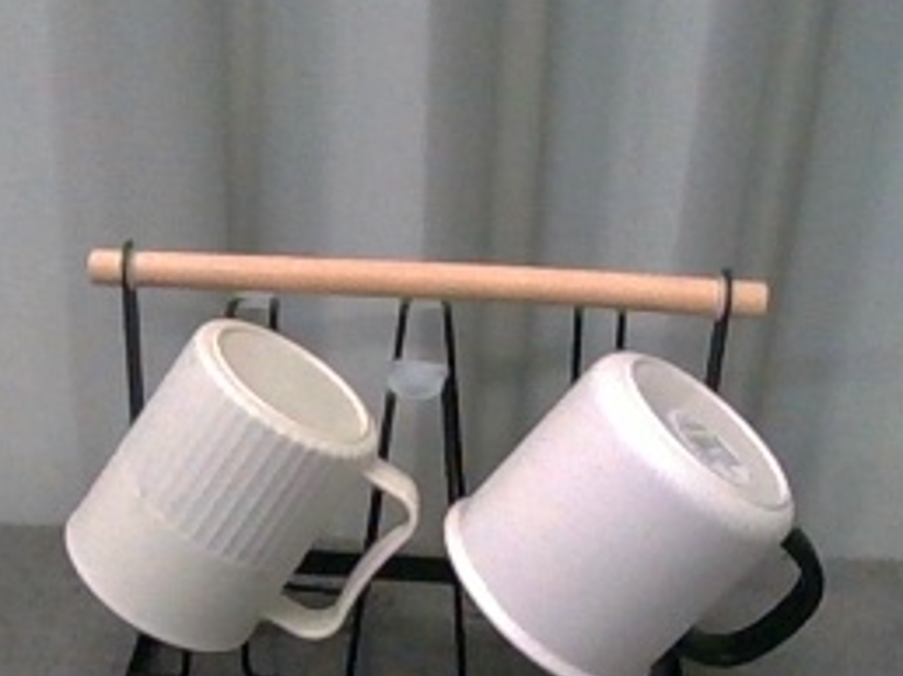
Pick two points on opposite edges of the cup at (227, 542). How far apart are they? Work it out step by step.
Real size ≈ 11.5 cm
Endpoints: (163, 638), (340, 378)
Size in the image = √((340 − 163)² + (638 − 378)²) = 315 px
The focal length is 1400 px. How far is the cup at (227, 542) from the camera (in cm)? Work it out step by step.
Distance = focal length × real size / size in the image = 1400 × 11.5 / 315 = 51.1 cm
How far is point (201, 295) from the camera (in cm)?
55.4
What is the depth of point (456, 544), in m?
0.493
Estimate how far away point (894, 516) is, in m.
0.678
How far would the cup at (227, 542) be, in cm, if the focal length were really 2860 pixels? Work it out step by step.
Distance = focal length × real size / size in the image = 2860 × 11.5 / 315 = 104.4 cm
